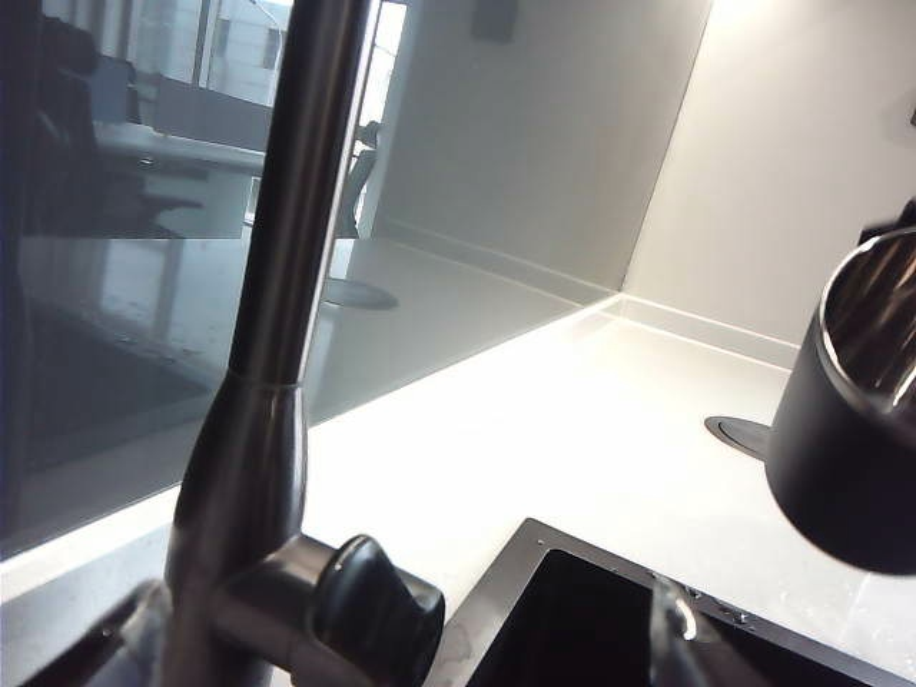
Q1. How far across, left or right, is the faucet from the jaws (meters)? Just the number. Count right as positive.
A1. -0.057

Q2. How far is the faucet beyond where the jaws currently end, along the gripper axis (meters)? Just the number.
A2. 0.071

